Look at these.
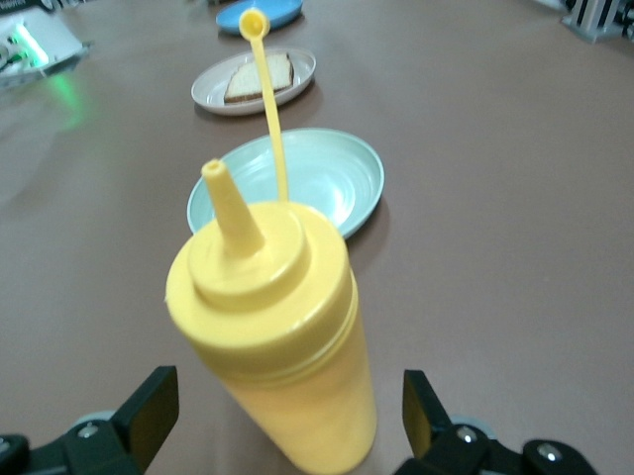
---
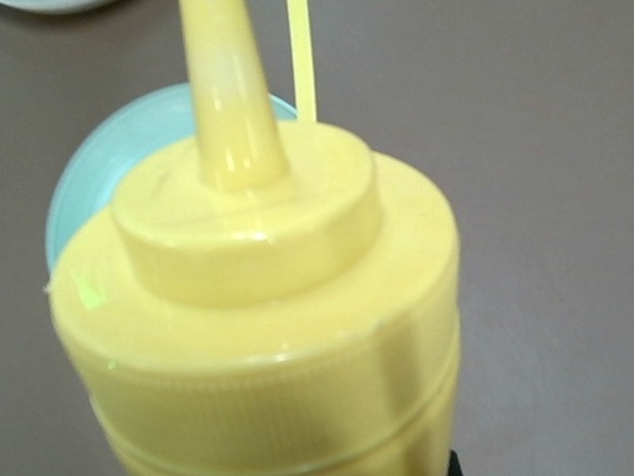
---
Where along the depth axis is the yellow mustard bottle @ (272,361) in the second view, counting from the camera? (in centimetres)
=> 6.4cm
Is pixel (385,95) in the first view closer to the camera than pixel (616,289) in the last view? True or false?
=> false
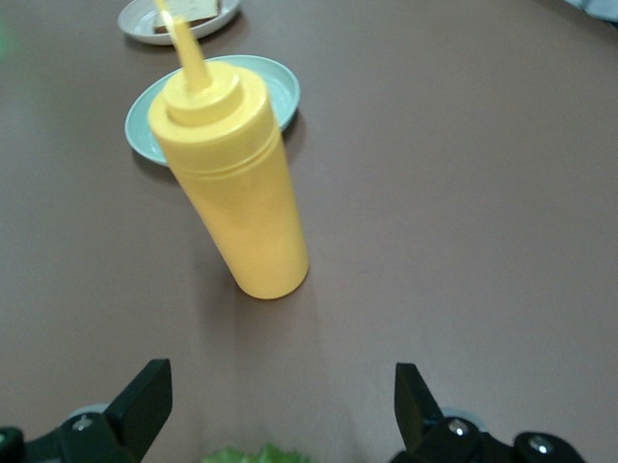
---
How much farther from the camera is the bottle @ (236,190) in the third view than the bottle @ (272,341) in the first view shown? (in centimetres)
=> 8.9cm
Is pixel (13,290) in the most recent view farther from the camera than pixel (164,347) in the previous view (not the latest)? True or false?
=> true
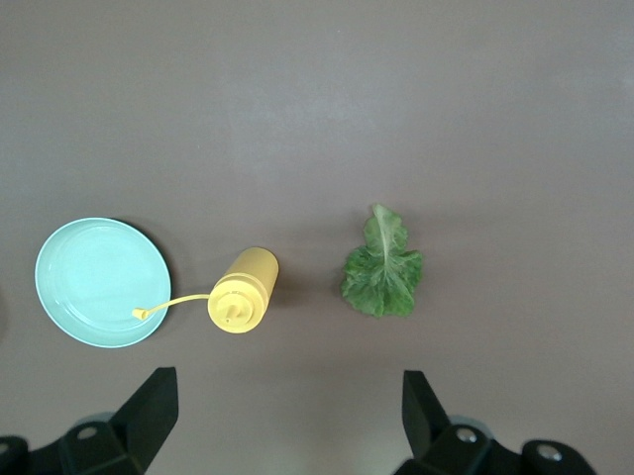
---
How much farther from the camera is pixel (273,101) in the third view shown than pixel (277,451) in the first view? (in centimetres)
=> 20.8cm
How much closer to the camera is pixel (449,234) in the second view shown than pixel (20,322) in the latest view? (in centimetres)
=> 51.9cm
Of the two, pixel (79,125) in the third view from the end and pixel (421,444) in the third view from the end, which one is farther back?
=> pixel (79,125) in the third view from the end
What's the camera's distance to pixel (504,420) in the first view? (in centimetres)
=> 22.8cm
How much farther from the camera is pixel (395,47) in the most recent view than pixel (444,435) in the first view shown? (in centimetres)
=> 40.5cm
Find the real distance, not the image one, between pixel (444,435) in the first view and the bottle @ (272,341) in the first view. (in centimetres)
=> 5.4cm
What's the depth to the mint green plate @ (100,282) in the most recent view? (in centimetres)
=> 57.6cm
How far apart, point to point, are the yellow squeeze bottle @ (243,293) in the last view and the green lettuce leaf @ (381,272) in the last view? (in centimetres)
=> 22.6cm
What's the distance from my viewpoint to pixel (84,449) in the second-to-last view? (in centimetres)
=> 9.6cm
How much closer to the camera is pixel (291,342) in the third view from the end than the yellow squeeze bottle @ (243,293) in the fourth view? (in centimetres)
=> 34.1cm
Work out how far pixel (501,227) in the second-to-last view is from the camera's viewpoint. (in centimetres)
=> 31.4cm
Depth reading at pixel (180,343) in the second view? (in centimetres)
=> 6.7cm
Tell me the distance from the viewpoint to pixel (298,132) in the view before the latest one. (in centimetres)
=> 42.1cm
